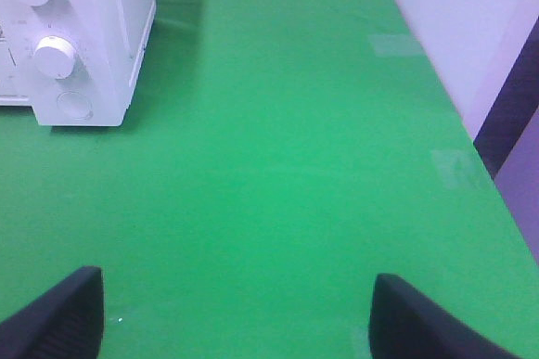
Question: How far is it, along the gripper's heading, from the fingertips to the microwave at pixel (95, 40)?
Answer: around 35.7 centimeters

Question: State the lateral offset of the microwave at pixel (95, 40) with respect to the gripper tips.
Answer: 13.1 centimeters to the left

